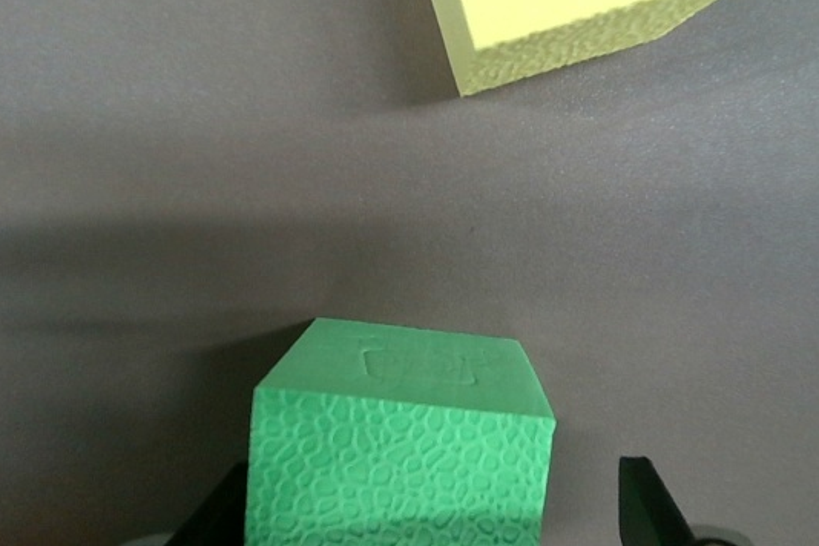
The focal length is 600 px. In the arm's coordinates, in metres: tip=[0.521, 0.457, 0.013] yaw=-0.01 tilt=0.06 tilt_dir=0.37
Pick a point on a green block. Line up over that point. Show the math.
Green block: pixel (397, 488)
Going straight down, the gripper lands at: (444, 470)
Error right in the picture ≈ -0.008 m
Error up in the picture ≈ 0.019 m, ignoring height (the point only appears below the landing spot because of the viewpoint)
Picture right, in the arm's axes = (cos(yaw), sin(yaw)) = (cos(-0.01), sin(-0.01)) = (1.000, -0.010)
Picture up, in the arm's axes = (-sin(yaw), cos(yaw)) = (0.010, 1.000)
Move = error right × picture right + error up × picture up = -0.008 × (1.000, -0.010) + 0.019 × (0.010, 1.000) = (-0.008, 0.019) m
New position = tip + move = (0.521, 0.457) + (-0.008, 0.019) = (0.513, 0.476) m
Distance to move = √((-0.008)² + 0.019²) = 0.021 m
Lined up before moving (within 0.02 m)? 0.021 ≥ 0.02, so no
